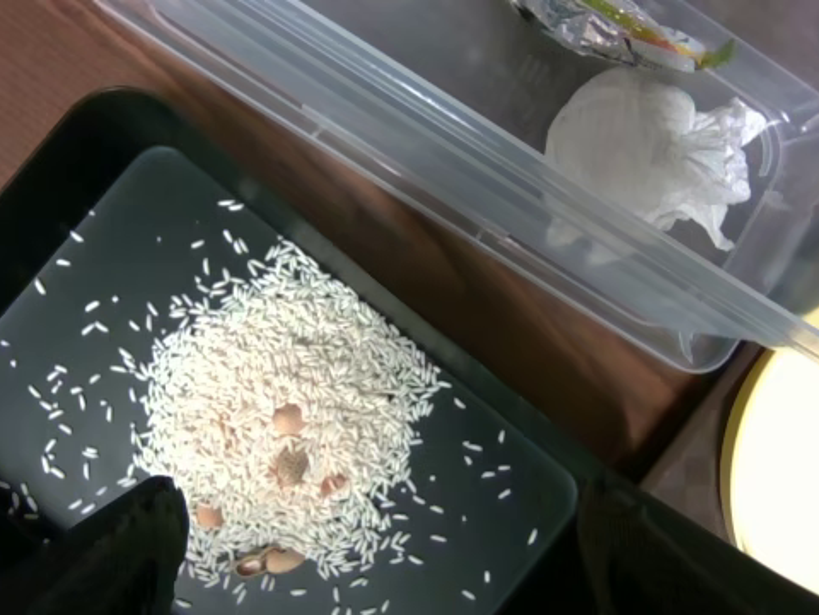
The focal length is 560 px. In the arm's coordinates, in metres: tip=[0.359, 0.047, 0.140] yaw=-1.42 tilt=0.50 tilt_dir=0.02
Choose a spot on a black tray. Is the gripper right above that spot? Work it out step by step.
Black tray: at (118, 159)
Spot straight below the gripper: (350, 400)
Gap right in the picture ≈ -0.100 m
Gap up in the picture ≈ 0.101 m
Picture right, in the arm's axes = (cos(yaw), sin(yaw)) = (cos(-1.42), sin(-1.42)) = (0.150, -0.989)
Picture up, in the arm's axes = (-sin(yaw), cos(yaw)) = (0.989, 0.150)
Move = gap right * picture right + gap up * picture up = -0.100 * (0.150, -0.989) + 0.101 * (0.989, 0.150) = (0.085, 0.114) m
Goal = tip + move = (0.359, 0.047) + (0.085, 0.114) = (0.444, 0.161) m
Distance to move = sqrt(0.085^2 + 0.114^2) = 0.142 m
Lined up (within 0.02 m)? 0.142 >= 0.02, so no
